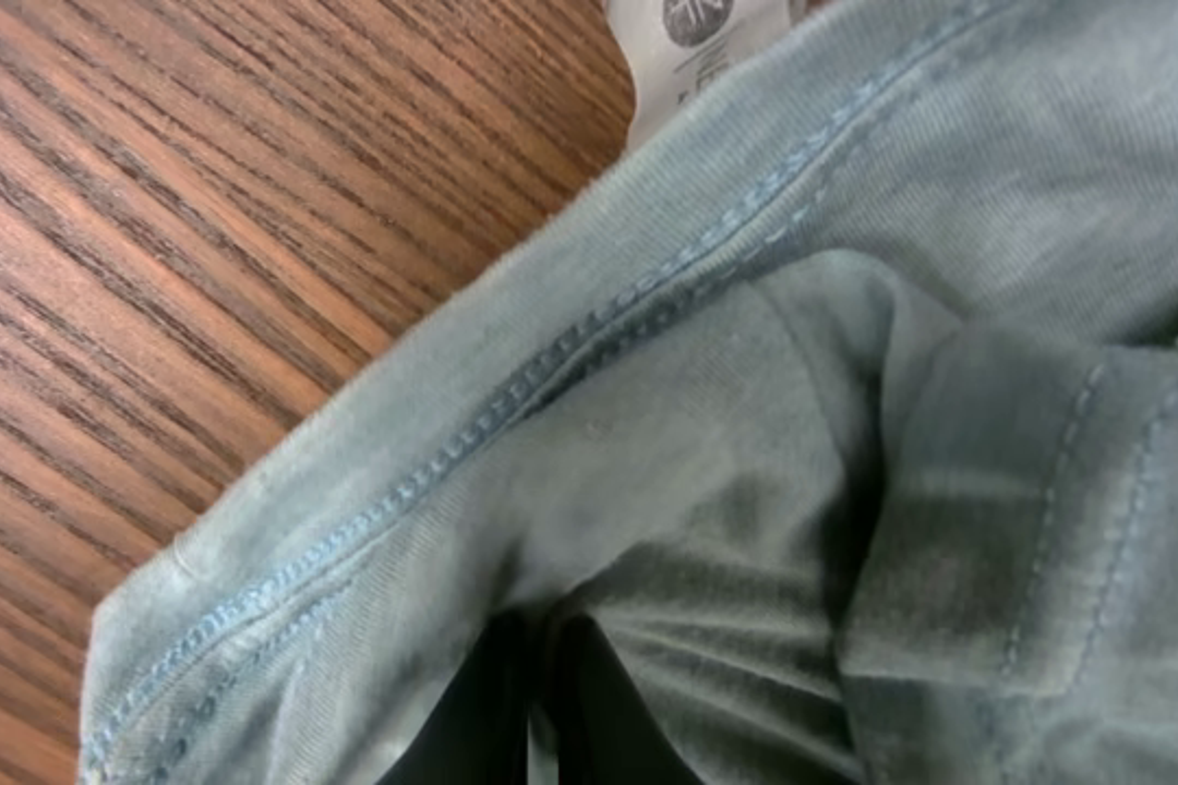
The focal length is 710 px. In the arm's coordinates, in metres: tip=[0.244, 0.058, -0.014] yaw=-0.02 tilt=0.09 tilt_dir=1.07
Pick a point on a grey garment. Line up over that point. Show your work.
Grey garment: pixel (810, 421)
Spot straight below the gripper: (539, 644)
Offset right in the picture ≈ 0.031 m
Offset up in the picture ≈ 0.033 m
Picture right, in the arm's axes = (cos(yaw), sin(yaw)) = (cos(-0.02), sin(-0.02)) = (1.000, -0.020)
Picture up, in the arm's axes = (-sin(yaw), cos(yaw)) = (0.020, 1.000)
Move = offset right × picture right + offset up × picture up = 0.031 × (1.000, -0.020) + 0.033 × (0.020, 1.000) = (0.032, 0.032) m
Target = tip + move = (0.244, 0.058) + (0.032, 0.032) = (0.276, 0.090) m
Length of the move = √(0.032² + 0.032²) = 0.045 m
Lined up already (within 0.02 m)? 0.045 ≥ 0.02, so no
